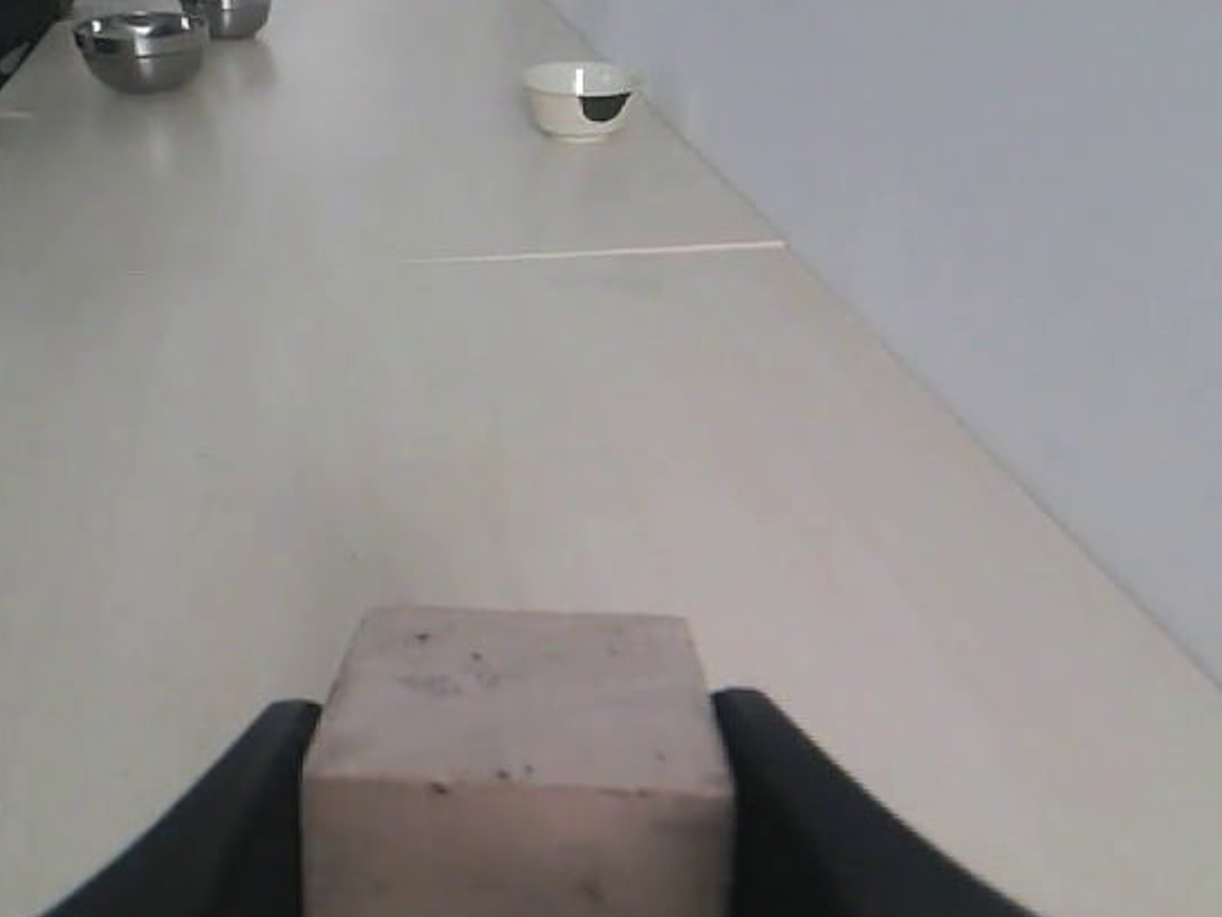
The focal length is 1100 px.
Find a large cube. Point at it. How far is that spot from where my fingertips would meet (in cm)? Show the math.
Where the fingertips would meet: at (514, 780), depth ~ 12.0 cm
Large cube: at (521, 794), depth ~ 9.7 cm
Forward = object depth - fingertip depth = 9.7 - 12.0 = -2.3 cm
Right of the fingertips ~ 0.0 cm
Down from the fingertips ~ -0.5 cm
Distance = sqrt(forward**2 + right**2 + down**2) = sqrt((-2.3)**2 + 0.0**2 + (-0.5)**2) = 2.4 cm
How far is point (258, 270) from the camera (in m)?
0.81
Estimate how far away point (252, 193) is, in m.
0.94
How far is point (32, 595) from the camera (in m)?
0.51
